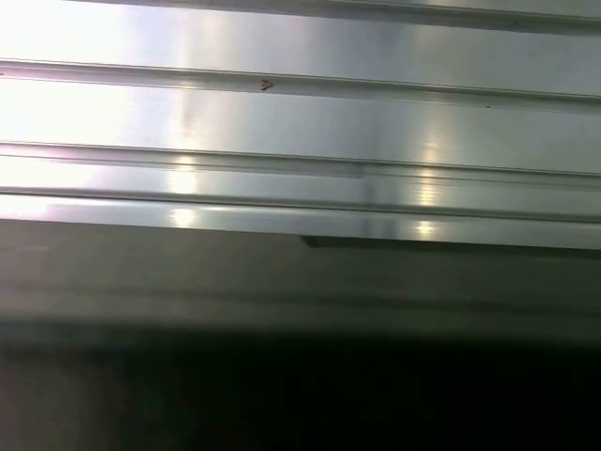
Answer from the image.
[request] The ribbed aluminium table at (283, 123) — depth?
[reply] Roughly 19.7 cm.
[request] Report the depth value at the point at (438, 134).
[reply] Roughly 19.9 cm.
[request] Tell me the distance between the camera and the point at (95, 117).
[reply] Roughly 19.4 cm.
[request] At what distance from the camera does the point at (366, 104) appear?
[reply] Roughly 19.6 cm.
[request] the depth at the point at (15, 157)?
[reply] Roughly 20.9 cm.
